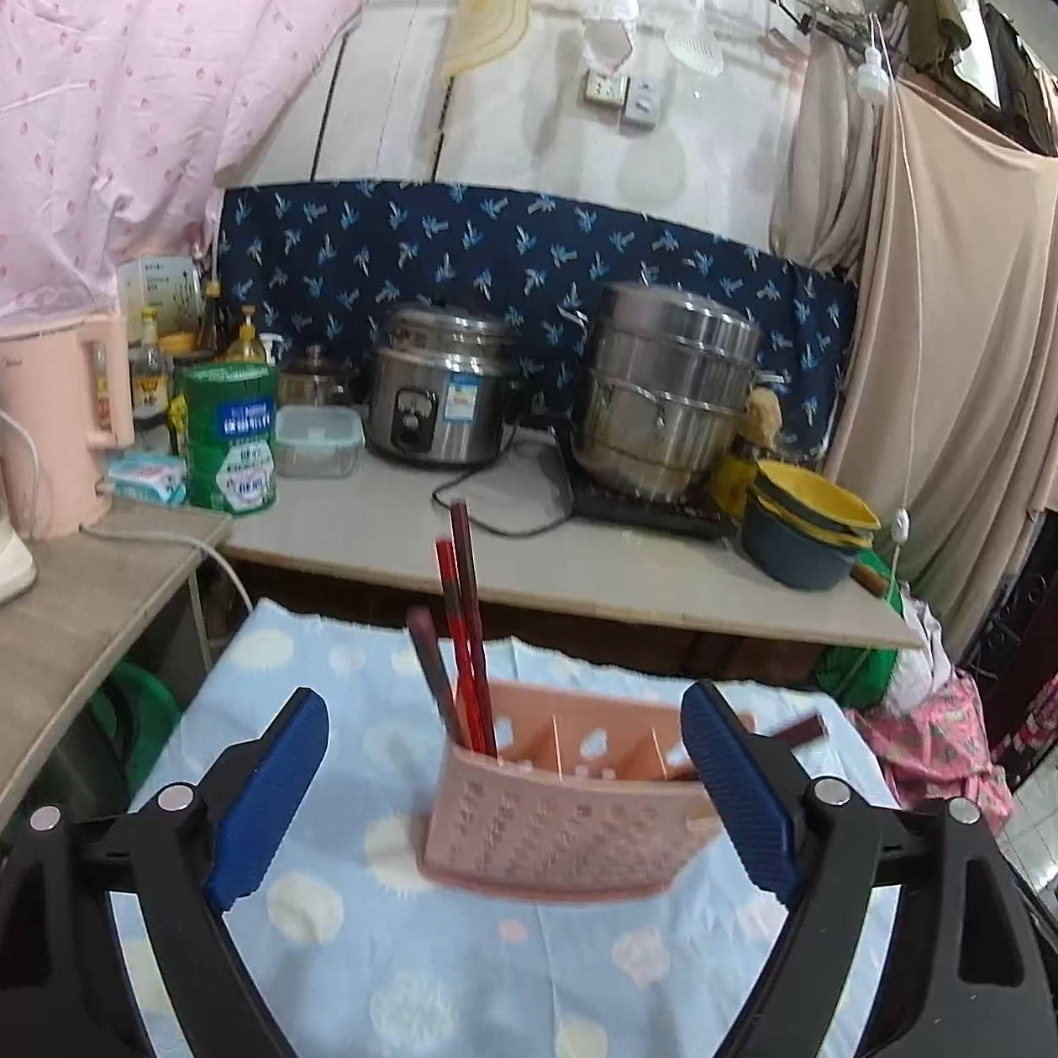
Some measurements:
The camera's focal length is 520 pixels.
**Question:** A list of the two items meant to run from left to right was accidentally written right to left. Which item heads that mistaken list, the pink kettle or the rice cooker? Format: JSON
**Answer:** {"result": "the rice cooker"}

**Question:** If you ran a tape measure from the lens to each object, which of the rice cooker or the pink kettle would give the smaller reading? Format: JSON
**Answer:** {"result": "the pink kettle"}

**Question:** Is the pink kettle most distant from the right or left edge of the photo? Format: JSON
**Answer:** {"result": "right"}

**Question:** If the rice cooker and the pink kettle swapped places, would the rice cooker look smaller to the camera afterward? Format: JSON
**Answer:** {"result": "no"}

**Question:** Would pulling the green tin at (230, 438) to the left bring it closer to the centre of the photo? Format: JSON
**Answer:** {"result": "no"}

